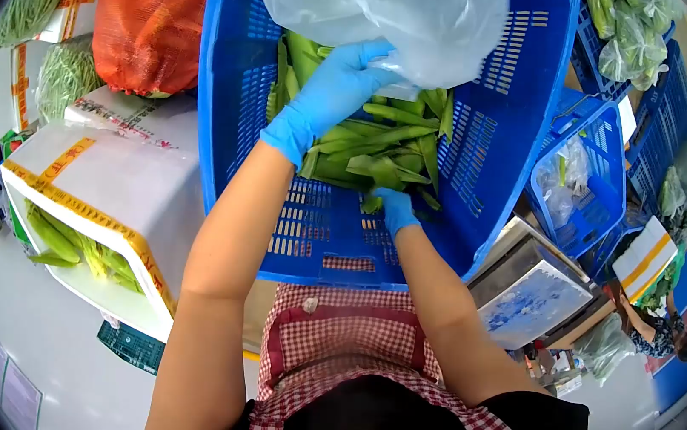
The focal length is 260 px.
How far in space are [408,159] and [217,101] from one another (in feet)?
1.430

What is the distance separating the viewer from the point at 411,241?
41.8 cm

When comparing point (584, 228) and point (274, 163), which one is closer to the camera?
point (274, 163)

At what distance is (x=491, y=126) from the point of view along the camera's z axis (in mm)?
397

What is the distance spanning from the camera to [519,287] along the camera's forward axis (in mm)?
573

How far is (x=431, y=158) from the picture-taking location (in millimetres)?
572

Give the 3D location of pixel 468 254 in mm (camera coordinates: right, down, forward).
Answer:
(226, 73, 435)

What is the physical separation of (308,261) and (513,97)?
455 mm

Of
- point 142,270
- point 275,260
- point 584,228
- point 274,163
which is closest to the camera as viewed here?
point 274,163

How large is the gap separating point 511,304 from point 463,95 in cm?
59.2

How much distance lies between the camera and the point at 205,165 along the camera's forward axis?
0.298 m

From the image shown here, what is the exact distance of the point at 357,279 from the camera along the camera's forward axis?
44.8cm

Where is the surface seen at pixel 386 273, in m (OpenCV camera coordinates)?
(0.078, 0.106, 0.468)

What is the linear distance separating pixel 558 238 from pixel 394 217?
117.7 centimetres

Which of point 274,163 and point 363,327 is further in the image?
point 363,327

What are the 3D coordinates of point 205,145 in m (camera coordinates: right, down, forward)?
(-0.170, -0.085, 0.282)

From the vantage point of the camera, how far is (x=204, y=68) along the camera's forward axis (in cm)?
22.8

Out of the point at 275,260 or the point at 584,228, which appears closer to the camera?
the point at 275,260

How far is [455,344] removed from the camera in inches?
10.88

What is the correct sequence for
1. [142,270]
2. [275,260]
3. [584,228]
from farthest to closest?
1. [584,228]
2. [275,260]
3. [142,270]

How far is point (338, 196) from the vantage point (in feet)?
2.069

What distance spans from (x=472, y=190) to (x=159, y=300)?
0.603m

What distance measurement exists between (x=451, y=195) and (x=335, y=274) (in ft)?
0.943
